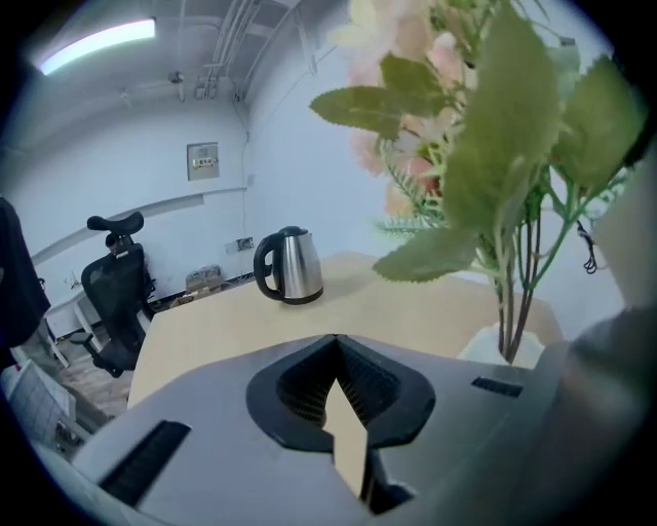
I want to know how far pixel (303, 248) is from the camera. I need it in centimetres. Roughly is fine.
43 centimetres or so.
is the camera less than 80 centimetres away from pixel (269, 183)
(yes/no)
No
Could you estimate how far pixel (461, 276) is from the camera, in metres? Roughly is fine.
It's about 0.50 metres away.
